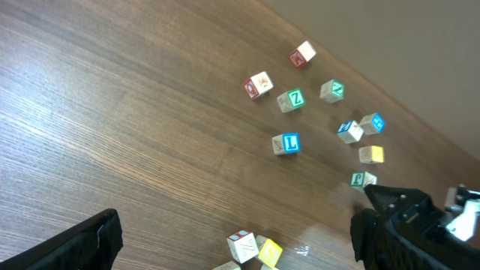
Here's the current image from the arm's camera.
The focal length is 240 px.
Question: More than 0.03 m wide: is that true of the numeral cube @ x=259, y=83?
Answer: Yes.

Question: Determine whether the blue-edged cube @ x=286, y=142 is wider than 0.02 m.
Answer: Yes.

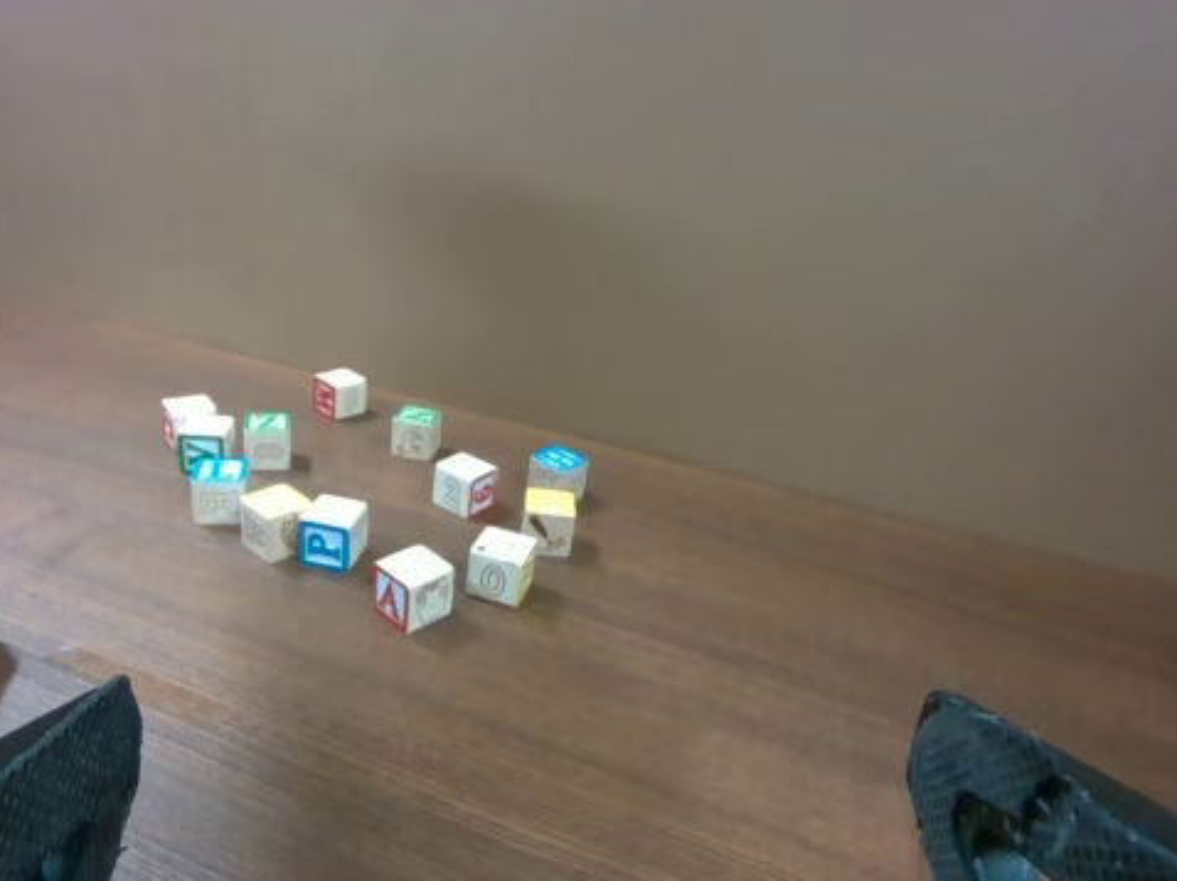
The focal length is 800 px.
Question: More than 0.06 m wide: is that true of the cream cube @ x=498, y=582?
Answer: No.

